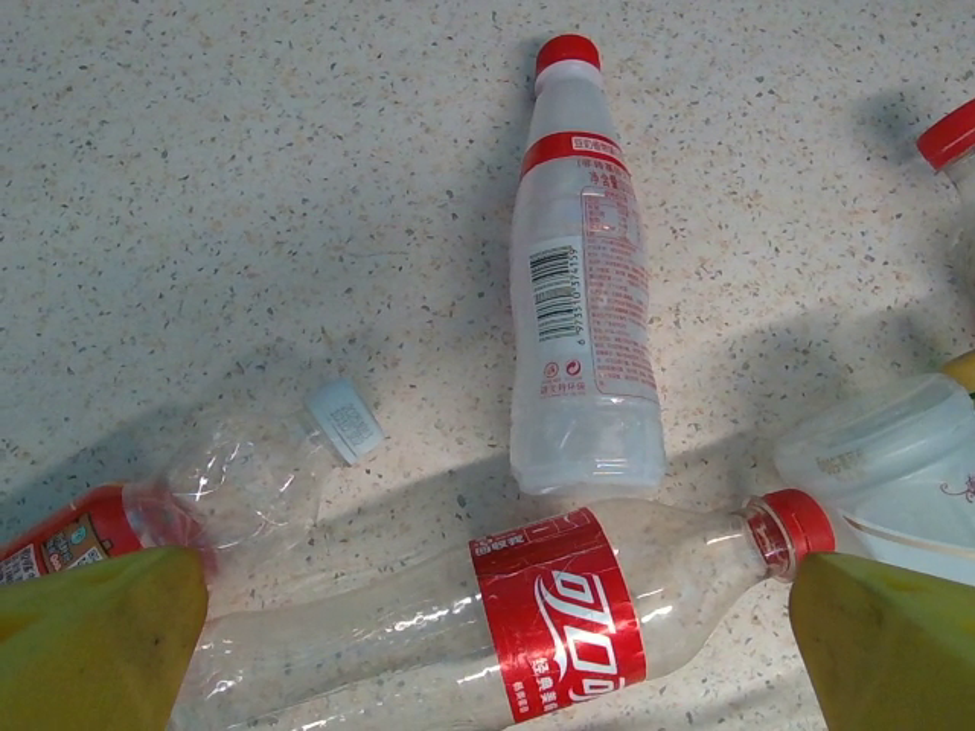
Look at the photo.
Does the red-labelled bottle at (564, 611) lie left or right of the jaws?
right
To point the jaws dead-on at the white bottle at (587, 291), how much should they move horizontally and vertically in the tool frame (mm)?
32 right and 0 up
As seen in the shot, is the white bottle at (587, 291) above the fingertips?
yes
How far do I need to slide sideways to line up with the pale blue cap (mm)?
55 left
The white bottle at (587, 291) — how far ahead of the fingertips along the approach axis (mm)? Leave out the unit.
133
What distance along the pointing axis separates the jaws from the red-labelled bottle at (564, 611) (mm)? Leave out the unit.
61
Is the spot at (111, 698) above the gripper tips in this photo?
no
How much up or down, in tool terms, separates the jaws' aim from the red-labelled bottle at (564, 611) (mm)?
78 down
